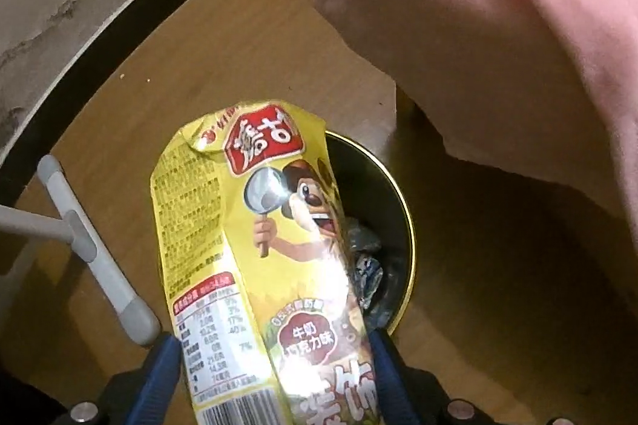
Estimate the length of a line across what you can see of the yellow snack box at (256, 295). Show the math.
Real span ≈ 5.9 cm
Endpoints: (169, 313), (348, 277)
Span in pixels = sqrt((348 - 169)^2 + (313 - 277)^2) = 183 px
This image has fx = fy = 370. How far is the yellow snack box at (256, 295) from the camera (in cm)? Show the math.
Depth = focal length * real span / span in pixels = 370 * 5.9 / 183 = 11.9 cm
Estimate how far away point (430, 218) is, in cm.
52.1
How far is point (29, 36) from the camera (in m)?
0.523
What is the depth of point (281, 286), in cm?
11.0
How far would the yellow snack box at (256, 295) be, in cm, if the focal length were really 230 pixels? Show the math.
Depth = focal length * real span / span in pixels = 230 * 5.9 / 183 = 7.4 cm
